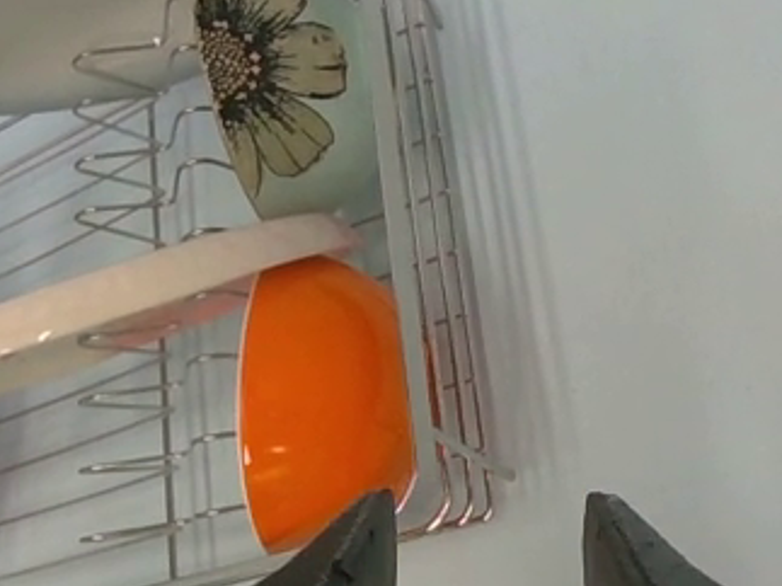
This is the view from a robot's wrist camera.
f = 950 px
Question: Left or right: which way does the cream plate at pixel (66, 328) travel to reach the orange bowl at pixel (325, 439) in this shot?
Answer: Right

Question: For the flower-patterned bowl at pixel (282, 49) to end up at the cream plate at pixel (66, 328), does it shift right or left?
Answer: Left

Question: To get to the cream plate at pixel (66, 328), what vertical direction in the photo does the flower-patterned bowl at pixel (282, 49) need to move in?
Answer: Down

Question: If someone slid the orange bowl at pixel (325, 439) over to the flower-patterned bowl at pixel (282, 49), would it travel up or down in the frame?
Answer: Up

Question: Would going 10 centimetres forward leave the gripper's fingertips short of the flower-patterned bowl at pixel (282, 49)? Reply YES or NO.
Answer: YES

